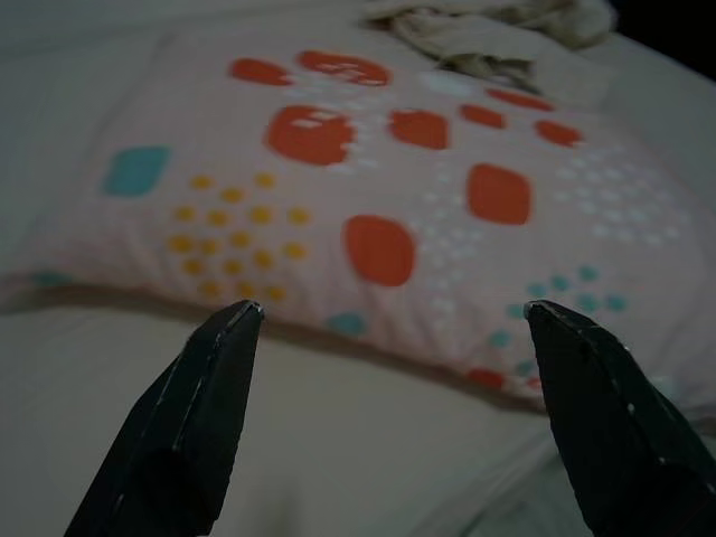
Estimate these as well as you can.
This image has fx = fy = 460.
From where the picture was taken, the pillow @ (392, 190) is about 14.5 in away.
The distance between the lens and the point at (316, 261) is 13.5 in.
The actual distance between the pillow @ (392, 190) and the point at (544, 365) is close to 10.9 in.
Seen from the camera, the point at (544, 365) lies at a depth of 4.1 in.
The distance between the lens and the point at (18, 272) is 14.3 in.
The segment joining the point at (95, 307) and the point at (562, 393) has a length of 16.8 in.
